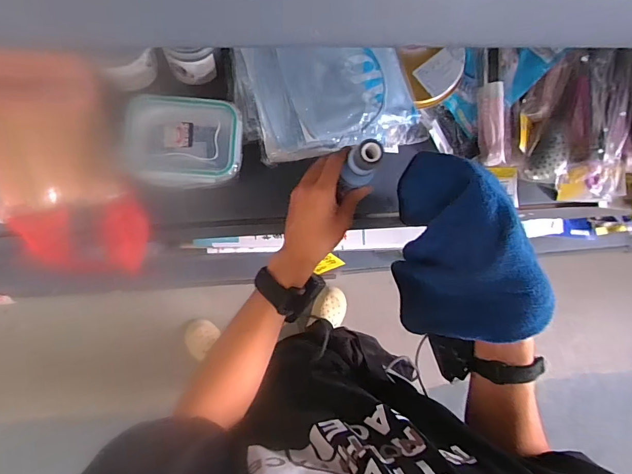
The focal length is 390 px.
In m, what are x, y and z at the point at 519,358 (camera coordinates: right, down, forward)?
(0.209, 0.125, 0.410)

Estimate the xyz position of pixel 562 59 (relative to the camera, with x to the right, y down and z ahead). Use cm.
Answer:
(33.2, -23.9, 53.5)

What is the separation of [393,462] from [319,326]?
3.752ft

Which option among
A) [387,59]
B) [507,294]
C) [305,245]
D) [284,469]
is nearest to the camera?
[284,469]

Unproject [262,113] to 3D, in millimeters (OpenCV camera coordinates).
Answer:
(-66, -149, 470)

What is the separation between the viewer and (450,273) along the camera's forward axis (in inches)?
16.63

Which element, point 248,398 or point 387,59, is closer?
point 248,398

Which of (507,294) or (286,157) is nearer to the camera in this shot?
(507,294)

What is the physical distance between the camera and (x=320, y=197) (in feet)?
1.444

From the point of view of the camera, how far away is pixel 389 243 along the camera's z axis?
826 millimetres

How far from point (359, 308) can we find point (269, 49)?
110.5 centimetres

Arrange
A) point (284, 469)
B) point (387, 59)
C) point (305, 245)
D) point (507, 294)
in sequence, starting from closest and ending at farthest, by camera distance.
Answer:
1. point (284, 469)
2. point (507, 294)
3. point (305, 245)
4. point (387, 59)

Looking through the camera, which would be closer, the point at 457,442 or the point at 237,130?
the point at 457,442

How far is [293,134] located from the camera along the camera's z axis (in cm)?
47.0

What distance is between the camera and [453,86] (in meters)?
0.527

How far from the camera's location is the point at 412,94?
52.8 centimetres

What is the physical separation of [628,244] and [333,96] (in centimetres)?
177.8

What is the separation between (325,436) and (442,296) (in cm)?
19.1

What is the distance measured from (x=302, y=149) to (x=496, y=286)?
260 mm

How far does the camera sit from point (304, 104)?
47.3 cm

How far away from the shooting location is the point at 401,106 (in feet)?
1.648

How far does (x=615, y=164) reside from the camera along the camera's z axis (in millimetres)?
524

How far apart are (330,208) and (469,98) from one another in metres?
0.266
